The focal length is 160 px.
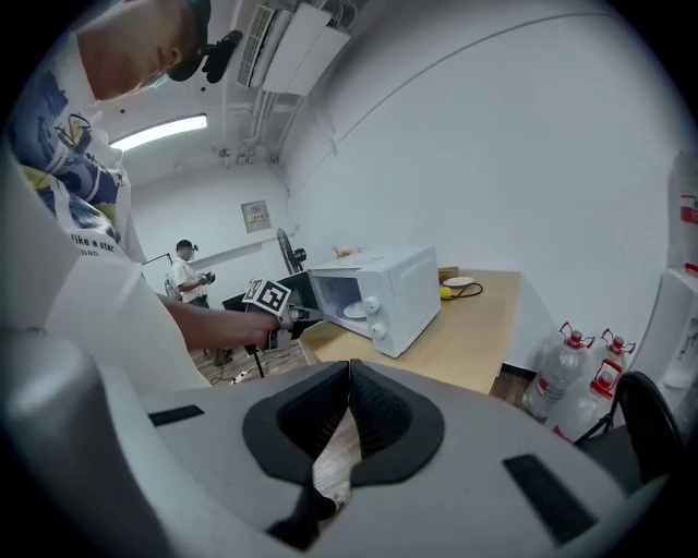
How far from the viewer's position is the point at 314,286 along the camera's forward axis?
67.2 centimetres

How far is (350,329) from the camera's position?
0.57 metres

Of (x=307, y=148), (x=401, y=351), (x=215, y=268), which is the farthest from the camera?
(x=215, y=268)

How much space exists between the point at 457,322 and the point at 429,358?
185 millimetres

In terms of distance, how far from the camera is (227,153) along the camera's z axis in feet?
5.67

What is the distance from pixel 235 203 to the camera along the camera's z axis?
2407mm

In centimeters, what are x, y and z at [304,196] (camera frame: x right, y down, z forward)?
(-67.5, -120.9, 228.8)

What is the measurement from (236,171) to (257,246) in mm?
1477

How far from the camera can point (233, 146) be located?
6.214 feet

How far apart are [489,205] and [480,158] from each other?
0.26 meters

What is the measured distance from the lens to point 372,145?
112.8 cm

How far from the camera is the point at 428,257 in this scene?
0.46 metres

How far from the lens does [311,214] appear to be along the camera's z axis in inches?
89.16

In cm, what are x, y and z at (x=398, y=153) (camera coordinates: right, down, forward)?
(34.5, -88.1, 98.4)

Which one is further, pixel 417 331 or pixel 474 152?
pixel 474 152

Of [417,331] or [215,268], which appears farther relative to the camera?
[215,268]

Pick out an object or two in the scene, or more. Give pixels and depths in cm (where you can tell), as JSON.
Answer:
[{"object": "small plate", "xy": [457, 282], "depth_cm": 70.9}, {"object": "person", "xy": [190, 277]}]

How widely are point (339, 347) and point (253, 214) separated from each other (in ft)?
9.92
